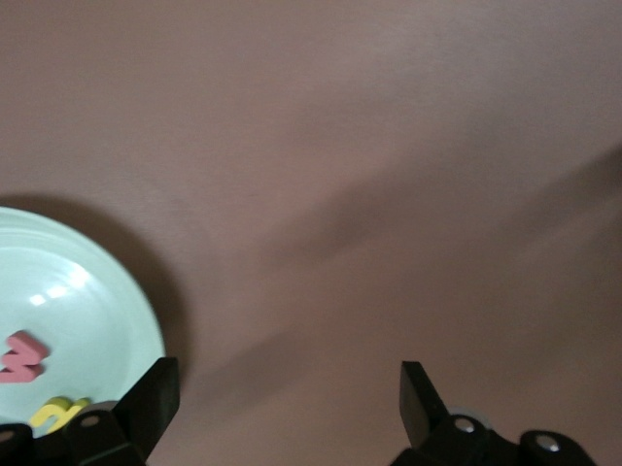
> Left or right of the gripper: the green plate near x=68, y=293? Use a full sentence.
Relative to the gripper, the green plate is on the left.
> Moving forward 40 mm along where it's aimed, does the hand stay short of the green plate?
Yes.
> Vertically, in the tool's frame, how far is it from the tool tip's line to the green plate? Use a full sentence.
To bring the jaws onto the green plate vertically in the wrist view, the gripper should travel 17 mm up.
